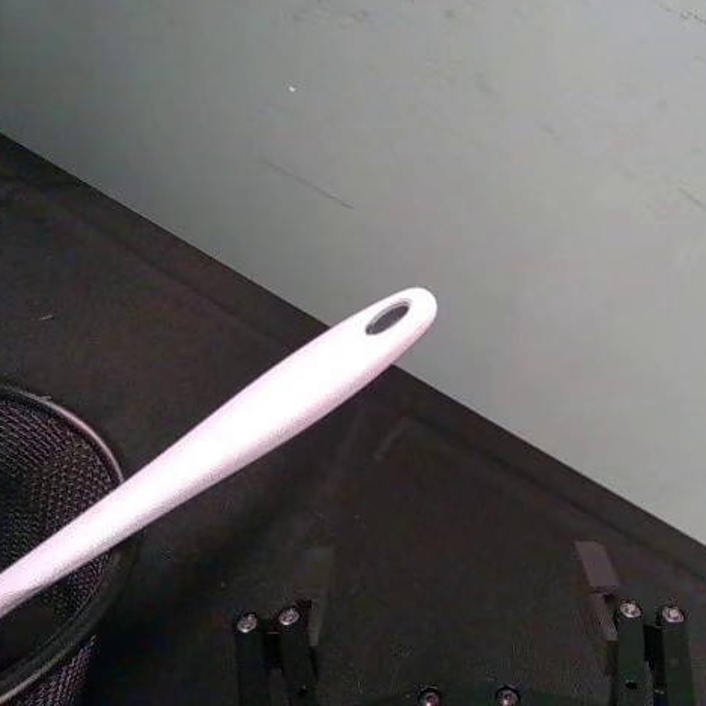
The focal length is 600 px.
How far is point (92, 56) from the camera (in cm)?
71.4
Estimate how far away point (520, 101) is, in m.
0.587
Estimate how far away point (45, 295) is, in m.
0.322
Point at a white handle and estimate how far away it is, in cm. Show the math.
Location: (288, 398)
Edge pixels: (189, 432), (221, 480)
Apparent size = sqrt((221 - 189)^2 + (480 - 432)^2) = 58 px
Real size ≈ 1.3 cm
Distance from the camera = focal length * real size / apparent size = 600 * 1.3 / 58 = 13.4 cm
